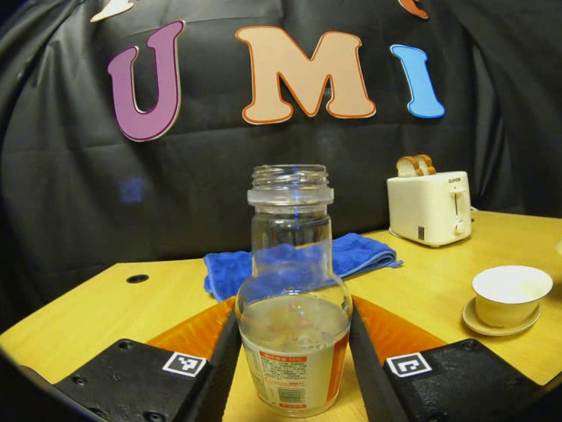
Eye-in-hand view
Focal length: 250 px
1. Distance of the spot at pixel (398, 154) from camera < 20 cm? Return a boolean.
false
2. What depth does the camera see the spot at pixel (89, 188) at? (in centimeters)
48.9 cm
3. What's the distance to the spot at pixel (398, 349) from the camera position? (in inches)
3.2 in
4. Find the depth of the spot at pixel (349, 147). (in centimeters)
51.9 cm
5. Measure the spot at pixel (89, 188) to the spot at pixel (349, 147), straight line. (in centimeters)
66.6 cm
